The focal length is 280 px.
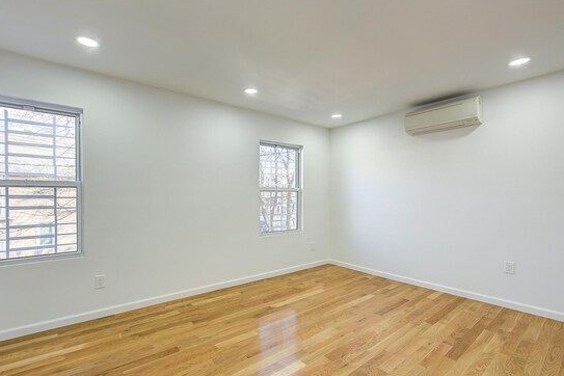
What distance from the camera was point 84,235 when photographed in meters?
2.58

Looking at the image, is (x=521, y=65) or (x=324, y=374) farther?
(x=521, y=65)

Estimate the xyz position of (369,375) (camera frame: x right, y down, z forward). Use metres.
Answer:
(0.59, 1.28, 1.84)

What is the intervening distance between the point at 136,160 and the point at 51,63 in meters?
1.07

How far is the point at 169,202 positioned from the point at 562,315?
4150 millimetres

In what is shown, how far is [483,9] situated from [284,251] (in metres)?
3.44

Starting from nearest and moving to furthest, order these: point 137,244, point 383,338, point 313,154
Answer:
point 383,338
point 137,244
point 313,154

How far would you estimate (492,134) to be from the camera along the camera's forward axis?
10.4ft

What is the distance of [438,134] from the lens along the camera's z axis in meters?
3.60

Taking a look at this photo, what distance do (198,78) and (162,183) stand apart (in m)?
1.20

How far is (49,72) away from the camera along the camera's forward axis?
8.06 ft

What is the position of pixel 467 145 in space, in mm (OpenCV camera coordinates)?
(2182, -487, 3350)

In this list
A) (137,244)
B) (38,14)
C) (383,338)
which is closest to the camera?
(38,14)

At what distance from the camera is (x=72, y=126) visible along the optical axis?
104 inches

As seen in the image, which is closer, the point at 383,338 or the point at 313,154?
the point at 383,338

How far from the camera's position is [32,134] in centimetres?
243

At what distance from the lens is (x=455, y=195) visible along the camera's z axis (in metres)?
3.45

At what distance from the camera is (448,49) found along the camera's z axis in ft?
7.73

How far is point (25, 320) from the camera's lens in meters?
2.28

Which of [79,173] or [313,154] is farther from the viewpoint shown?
[313,154]

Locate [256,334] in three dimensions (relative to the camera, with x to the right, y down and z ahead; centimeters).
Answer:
(-23, 129, 236)

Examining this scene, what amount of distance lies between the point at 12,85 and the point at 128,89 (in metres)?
0.91

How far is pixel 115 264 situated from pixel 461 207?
396 cm
